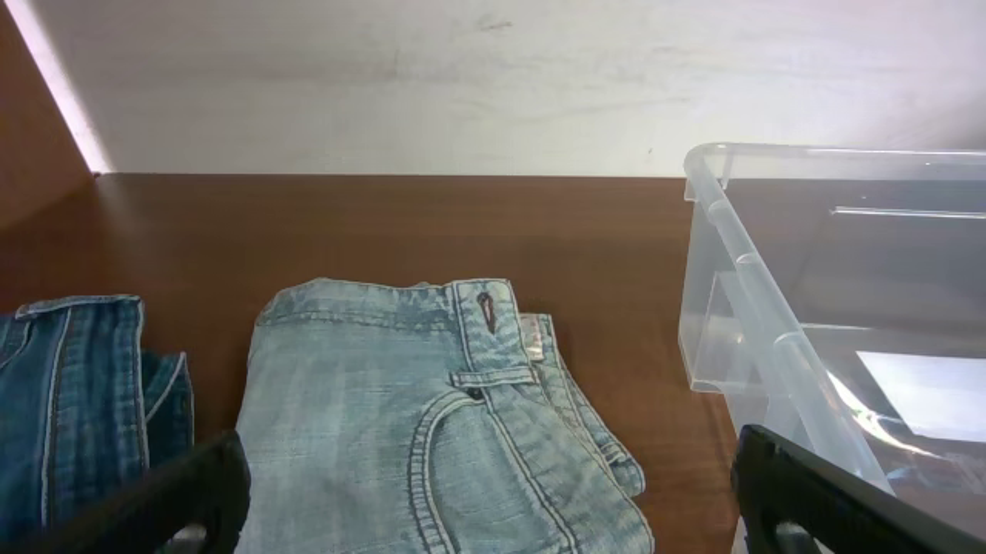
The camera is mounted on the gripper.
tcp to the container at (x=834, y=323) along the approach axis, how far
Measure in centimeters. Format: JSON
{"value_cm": 24.3}
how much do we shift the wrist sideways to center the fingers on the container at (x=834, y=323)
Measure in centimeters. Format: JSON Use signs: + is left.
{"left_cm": -25.0}
